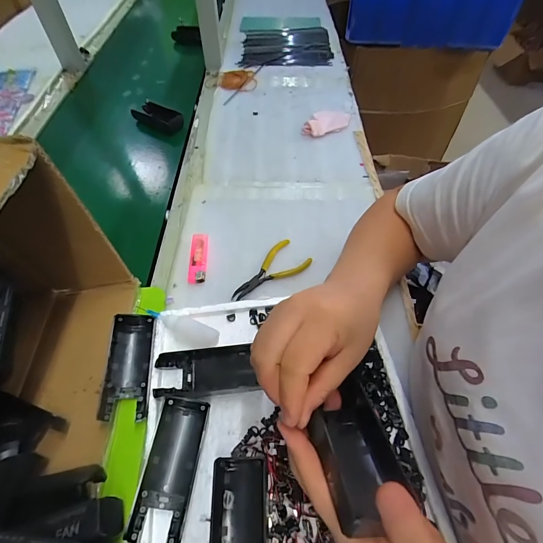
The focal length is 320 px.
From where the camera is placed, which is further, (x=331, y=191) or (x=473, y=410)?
(x=331, y=191)

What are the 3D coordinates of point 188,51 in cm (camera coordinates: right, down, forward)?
(-22.6, -59.9, 88.5)

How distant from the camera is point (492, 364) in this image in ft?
0.71

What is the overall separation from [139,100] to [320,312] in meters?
0.74

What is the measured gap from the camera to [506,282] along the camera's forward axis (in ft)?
0.73

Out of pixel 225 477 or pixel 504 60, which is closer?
pixel 225 477

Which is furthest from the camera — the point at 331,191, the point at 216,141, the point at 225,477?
the point at 216,141

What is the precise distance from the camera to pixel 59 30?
70.9cm

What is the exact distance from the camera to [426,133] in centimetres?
133.4

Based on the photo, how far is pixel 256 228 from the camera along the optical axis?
0.49 metres

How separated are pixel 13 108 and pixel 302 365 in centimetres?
81.9

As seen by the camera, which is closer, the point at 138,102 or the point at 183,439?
the point at 183,439

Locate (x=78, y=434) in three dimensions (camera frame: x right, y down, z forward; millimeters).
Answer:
(-187, 158, 315)

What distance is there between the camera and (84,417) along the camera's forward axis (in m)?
0.32

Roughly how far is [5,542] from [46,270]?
25.8 cm

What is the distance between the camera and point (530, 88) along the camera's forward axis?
6.857ft

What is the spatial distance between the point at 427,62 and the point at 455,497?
109.7 centimetres

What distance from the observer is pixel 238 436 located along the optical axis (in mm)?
310

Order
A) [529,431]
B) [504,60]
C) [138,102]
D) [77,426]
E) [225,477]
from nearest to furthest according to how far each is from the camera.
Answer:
[529,431] → [225,477] → [77,426] → [138,102] → [504,60]

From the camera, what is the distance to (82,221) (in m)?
0.32

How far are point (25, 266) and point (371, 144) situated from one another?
1254 millimetres

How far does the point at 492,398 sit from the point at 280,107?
2.082 ft

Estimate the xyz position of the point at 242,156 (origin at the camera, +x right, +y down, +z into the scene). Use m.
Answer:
(-0.050, -0.202, 0.570)
